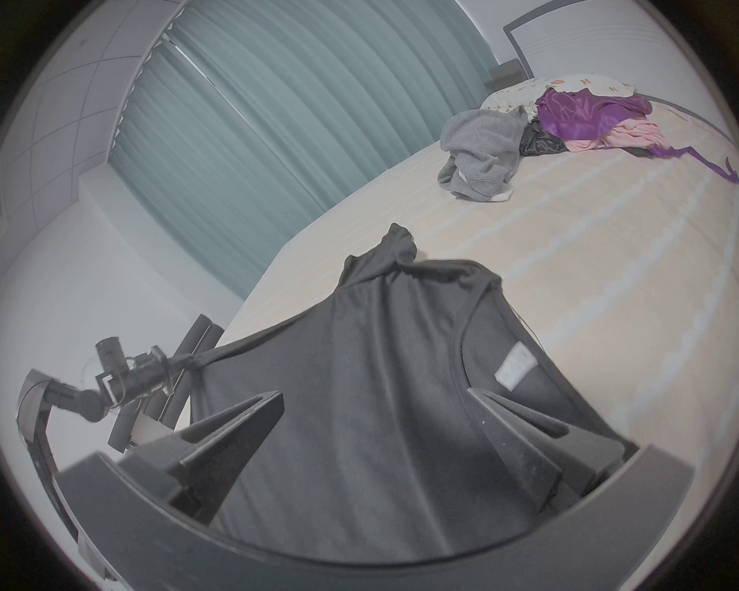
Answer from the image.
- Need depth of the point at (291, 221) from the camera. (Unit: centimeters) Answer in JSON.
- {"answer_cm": 160.8}
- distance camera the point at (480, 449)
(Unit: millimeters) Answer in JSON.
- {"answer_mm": 99}
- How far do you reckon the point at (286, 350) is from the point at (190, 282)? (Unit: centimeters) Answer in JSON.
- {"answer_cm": 236.2}
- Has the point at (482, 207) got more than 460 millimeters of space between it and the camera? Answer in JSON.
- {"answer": false}
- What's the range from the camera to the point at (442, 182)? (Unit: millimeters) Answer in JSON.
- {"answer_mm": 389}
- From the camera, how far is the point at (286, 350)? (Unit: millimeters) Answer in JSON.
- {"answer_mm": 323}
